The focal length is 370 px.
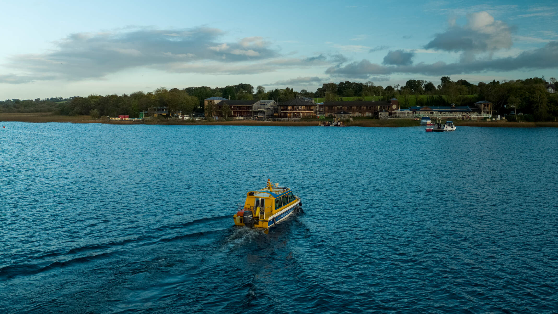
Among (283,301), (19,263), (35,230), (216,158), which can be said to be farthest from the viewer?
(216,158)

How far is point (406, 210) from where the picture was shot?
133 feet

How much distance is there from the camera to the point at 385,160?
77938mm

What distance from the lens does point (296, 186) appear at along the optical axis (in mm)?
51469

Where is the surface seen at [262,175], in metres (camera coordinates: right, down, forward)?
(-2.56, 2.89, 57.72)

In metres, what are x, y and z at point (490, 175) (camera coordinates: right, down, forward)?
(34.52, 3.05, 60.88)

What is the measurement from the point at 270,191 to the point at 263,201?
10.2ft

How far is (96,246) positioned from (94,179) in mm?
29782

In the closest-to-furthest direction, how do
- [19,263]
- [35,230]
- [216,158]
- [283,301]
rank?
1. [283,301]
2. [19,263]
3. [35,230]
4. [216,158]

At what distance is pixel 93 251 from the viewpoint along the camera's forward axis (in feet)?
90.0

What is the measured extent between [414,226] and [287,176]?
25.6 meters

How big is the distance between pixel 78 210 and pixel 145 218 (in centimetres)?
851

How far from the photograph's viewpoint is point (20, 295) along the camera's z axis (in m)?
21.2

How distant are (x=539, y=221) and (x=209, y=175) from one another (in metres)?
42.5

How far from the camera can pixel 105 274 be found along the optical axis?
2369 centimetres

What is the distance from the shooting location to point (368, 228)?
34.3m

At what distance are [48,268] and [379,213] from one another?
2975 cm

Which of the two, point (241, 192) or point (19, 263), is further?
point (241, 192)

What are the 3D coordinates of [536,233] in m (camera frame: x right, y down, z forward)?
(22.97, 6.81, 33.28)

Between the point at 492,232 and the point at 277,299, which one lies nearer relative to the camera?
the point at 277,299

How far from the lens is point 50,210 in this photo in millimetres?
38500

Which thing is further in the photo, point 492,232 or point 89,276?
point 492,232

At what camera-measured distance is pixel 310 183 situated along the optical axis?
54.2 m
